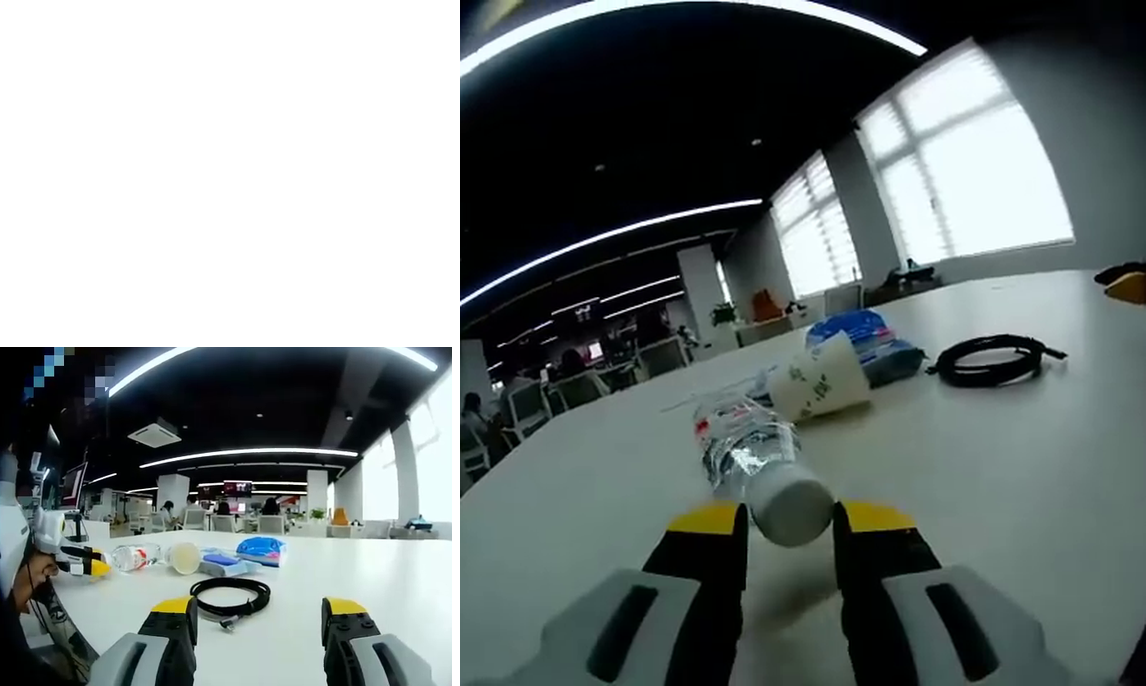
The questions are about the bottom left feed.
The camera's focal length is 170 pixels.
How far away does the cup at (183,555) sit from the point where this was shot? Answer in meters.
Around 0.4 meters.
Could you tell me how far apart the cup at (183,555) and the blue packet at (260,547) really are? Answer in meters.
That's roughly 0.2 meters.
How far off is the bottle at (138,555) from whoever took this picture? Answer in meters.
About 0.4 meters from the camera.
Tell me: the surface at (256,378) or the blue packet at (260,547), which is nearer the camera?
The blue packet at (260,547) is nearer.
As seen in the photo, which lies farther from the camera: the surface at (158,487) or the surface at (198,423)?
The surface at (158,487) sits farther back.
